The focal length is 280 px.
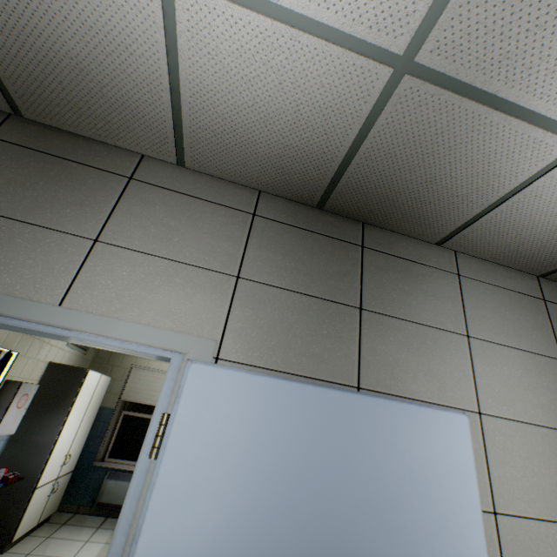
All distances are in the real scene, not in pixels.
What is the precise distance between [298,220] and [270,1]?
1132 millimetres

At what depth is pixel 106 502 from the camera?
15.5ft

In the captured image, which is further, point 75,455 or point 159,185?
point 75,455

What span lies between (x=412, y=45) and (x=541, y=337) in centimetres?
222

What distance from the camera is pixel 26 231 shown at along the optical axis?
4.89ft

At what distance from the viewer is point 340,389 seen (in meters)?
1.45

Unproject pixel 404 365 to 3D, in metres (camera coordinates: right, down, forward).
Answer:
(0.77, 0.54, 1.72)

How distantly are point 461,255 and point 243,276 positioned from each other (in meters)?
1.79

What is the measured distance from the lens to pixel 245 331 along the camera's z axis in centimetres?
156

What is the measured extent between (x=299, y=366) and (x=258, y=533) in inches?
28.1

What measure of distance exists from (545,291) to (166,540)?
307 cm

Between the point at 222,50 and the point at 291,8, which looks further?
the point at 222,50

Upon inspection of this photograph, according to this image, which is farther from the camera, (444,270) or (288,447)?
(444,270)

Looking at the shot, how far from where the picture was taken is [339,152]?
1.61 m

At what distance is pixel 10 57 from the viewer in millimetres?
1428

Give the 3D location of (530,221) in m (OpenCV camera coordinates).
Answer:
(1.67, -0.38, 1.84)

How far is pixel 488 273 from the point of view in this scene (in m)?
2.24

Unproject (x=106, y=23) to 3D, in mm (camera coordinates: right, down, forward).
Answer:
(-759, -1128, 1229)

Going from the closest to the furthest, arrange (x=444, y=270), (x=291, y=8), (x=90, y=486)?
1. (x=291, y=8)
2. (x=444, y=270)
3. (x=90, y=486)

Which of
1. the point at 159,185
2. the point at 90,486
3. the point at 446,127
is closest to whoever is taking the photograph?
the point at 446,127

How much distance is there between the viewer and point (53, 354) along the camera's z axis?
4234 millimetres

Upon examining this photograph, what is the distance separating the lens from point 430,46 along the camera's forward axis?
1124 millimetres

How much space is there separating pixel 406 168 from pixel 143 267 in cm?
162
